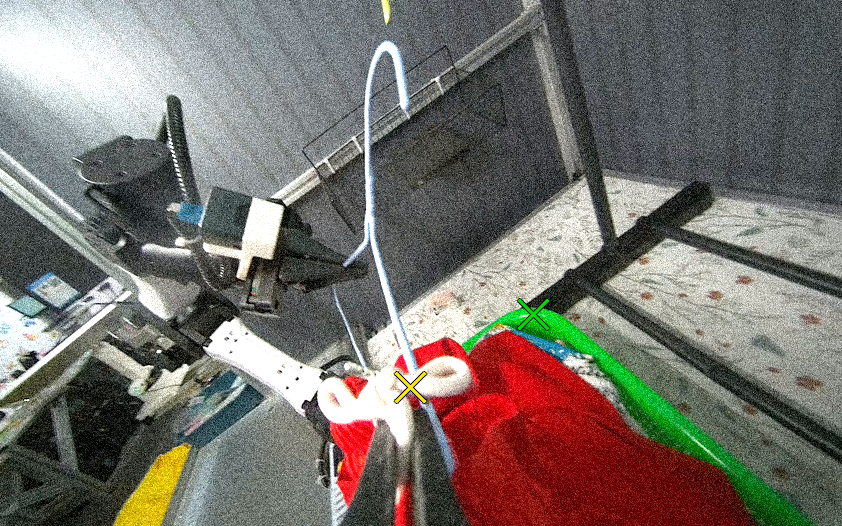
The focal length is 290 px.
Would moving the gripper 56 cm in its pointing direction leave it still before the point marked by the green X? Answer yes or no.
no
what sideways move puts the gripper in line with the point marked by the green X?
right by 17.8 cm
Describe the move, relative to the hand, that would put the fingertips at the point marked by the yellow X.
right by 0.0 cm, up by 1.4 cm, forward by 0.2 cm
